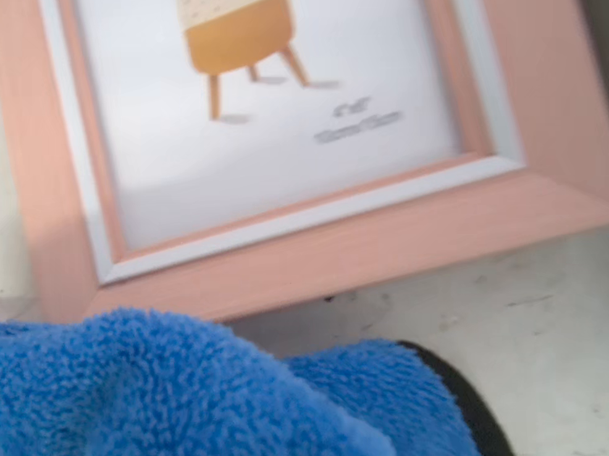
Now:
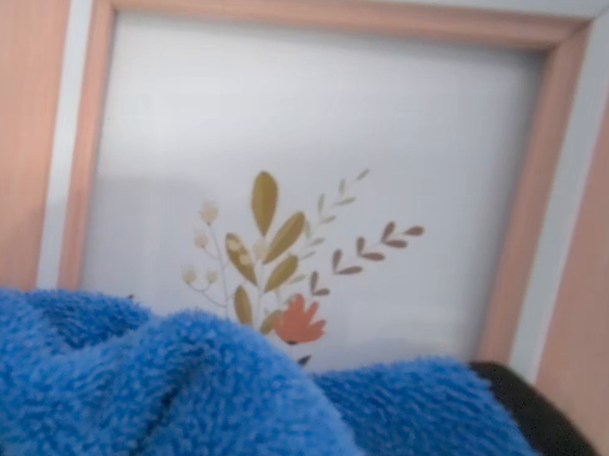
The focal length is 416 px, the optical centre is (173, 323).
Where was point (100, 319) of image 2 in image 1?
moved
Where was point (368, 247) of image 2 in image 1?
out of view
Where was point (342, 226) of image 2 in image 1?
out of view
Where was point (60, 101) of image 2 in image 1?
out of view
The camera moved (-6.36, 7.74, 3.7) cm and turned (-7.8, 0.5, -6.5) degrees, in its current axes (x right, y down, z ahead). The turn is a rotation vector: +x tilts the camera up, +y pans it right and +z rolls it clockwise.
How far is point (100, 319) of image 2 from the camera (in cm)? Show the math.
In image 1: it moved, so can't triangulate
Estimated depth ≈ 8.7 cm
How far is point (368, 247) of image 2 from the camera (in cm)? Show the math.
In image 1: out of view, so can't triangulate
Estimated depth ≈ 10.1 cm
